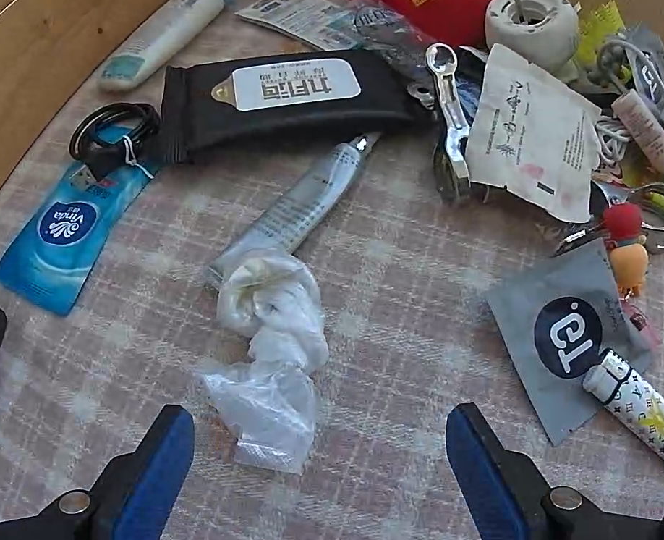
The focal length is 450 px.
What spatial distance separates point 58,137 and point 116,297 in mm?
142

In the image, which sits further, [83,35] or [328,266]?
[83,35]

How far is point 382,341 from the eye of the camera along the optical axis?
0.185 metres

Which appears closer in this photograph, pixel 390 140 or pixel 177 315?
pixel 177 315

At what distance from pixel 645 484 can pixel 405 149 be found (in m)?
0.212

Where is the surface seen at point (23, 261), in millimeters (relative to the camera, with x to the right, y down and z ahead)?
(-166, -7, 198)

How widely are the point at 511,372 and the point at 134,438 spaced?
0.163 meters

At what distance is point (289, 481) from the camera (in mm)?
158

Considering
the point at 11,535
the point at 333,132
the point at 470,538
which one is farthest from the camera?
the point at 333,132

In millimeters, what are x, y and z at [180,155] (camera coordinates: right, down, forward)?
(-75, -57, 206)

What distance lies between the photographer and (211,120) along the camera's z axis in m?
0.214

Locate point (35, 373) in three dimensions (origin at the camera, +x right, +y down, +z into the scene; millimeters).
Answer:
(-143, 48, 175)

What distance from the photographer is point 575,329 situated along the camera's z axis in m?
0.179

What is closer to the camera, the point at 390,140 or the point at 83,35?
the point at 390,140

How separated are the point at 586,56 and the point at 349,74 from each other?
0.577 ft

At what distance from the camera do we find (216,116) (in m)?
0.215

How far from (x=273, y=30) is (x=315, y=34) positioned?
0.118 ft

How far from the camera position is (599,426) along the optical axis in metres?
0.164

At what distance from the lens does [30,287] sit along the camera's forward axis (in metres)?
0.192

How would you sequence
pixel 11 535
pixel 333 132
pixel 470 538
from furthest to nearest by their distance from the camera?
pixel 333 132 > pixel 470 538 > pixel 11 535

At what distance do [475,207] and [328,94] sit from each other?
3.81 inches

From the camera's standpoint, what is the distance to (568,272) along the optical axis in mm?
183

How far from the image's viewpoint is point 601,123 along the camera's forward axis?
224 mm
